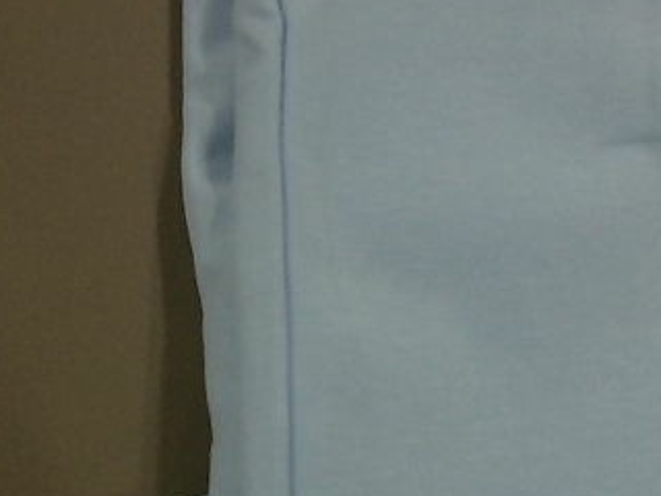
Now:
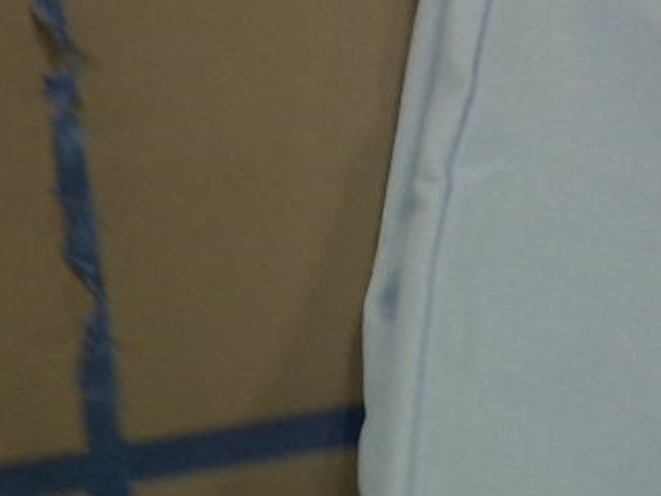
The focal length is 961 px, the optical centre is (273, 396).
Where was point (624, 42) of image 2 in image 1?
out of view
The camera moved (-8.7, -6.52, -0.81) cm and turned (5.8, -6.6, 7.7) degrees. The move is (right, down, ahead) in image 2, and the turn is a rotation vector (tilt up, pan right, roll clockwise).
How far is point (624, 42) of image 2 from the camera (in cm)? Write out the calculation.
In image 1: out of view, so can't triangulate
Depth ≈ 25.5 cm
